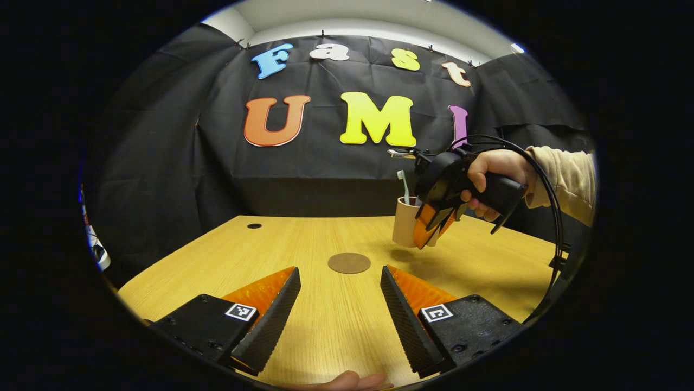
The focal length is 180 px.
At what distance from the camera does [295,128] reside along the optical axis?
2.024 ft

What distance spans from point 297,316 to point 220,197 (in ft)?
2.06

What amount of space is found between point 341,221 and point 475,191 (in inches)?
18.94

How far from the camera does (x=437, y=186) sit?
203 millimetres

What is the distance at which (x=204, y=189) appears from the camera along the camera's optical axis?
0.53 m

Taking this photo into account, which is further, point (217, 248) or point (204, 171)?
point (204, 171)

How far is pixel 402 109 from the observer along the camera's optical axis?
0.65 m

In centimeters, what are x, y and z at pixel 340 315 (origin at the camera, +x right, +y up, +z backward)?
(-0.5, -17.1, -17.6)

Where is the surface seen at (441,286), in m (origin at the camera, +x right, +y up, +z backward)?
(0.162, -0.166, -0.221)

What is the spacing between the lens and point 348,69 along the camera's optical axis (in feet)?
1.98

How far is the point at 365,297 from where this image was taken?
21.7 centimetres

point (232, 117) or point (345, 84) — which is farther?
point (345, 84)

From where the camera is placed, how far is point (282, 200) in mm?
648

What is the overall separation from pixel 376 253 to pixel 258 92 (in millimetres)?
841

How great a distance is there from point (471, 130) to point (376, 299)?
968 mm

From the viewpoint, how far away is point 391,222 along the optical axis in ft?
2.00

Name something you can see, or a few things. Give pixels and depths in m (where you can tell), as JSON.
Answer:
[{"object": "beige sleeve", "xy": [564, 179]}, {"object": "beige cup", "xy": [404, 224], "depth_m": 0.320}, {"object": "wooden desktop", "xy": [303, 326], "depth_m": 0.151}, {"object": "round brown coaster", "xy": [349, 263], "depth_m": 0.323}]

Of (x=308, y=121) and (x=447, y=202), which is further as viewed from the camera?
(x=308, y=121)
